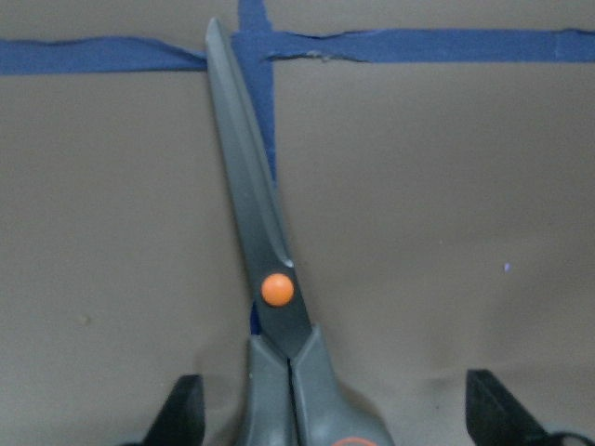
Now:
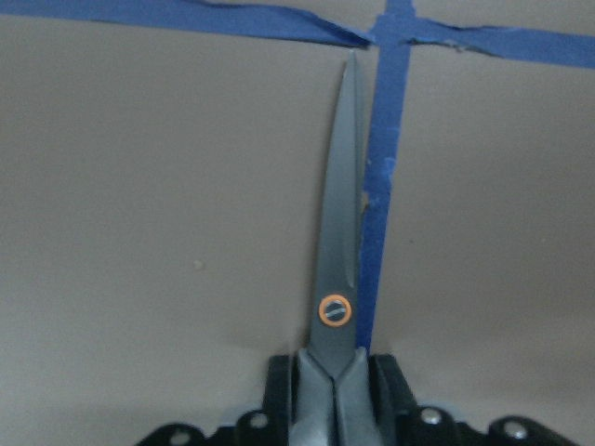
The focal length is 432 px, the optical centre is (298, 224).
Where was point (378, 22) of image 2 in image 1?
[234, 41]
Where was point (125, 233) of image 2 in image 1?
[0, 297]
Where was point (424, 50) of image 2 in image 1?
[287, 65]
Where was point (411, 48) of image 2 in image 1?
[273, 64]
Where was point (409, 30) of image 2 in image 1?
[268, 45]
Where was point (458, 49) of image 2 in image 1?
[323, 59]
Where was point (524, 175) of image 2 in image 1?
[411, 179]
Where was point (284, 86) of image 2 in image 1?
[143, 121]
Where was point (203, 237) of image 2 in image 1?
[84, 289]
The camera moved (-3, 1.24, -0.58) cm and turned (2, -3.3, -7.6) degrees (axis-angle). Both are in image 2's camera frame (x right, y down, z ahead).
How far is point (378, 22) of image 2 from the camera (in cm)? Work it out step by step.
In image 1: (234, 41)
Lens distortion: small
With the camera's turn undone = (234, 41) rotated by (-2, 3.3, 7.6) degrees = (283, 54)
Parallax in x = 283 - 378 = -95 px
Pixels from centre = 283 - 298 = -15 px
Depth = (focal length × move right - pixels from centre × move ahead) / parallax = (432 × (-3) - (-15) × (-0.58)) / (-95) = (-1296 - 8.7) / (-95) = -1304.7 / (-95) = 13.7 cm
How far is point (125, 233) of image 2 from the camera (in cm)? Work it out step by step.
In image 1: (0, 297)
Lens distortion: small
With the camera's turn undone = (0, 297) rotated by (-2, 3.3, 7.6) degrees = (26, 272)
Parallax in x = 26 - 125 = -99 px
Pixels from centre = 26 - 298 = -272 px
Depth = (focal length × move right - pixels from centre × move ahead) / parallax = (432 × (-3) - (-272) × (-0.58)) / (-99) = (-1296 - 157.76) / (-99) = -1453.76 / (-99) = 14.7 cm
